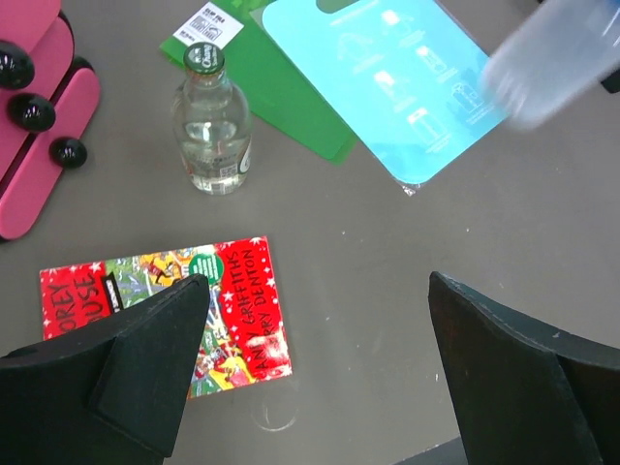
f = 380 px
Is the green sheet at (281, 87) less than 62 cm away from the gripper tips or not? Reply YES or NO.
YES
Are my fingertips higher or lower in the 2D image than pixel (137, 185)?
lower
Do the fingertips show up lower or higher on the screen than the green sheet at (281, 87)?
lower
